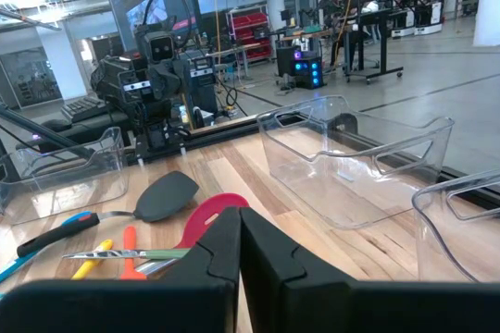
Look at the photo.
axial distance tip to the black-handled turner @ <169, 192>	14 inches
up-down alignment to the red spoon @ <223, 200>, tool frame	down by 5 inches
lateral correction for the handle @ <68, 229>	left by 9 inches
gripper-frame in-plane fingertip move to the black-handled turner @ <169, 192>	left by 3 inches and down by 6 inches
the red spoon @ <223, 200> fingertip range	12 inches
